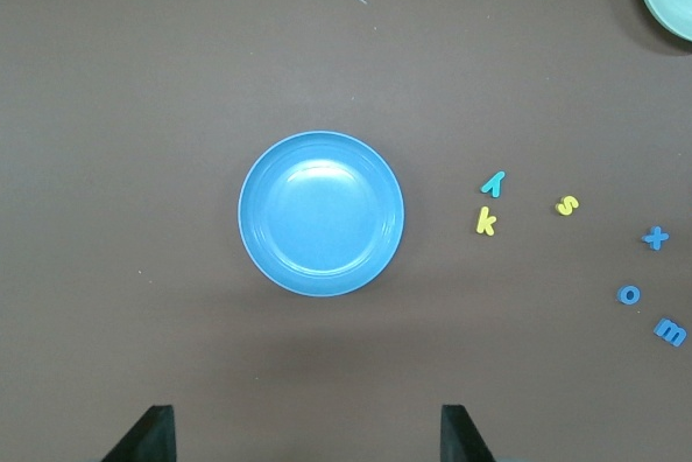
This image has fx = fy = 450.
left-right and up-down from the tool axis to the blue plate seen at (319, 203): 1.3 centimeters to the left, 7.7 centimeters up
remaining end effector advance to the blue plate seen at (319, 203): 39.9 centimeters
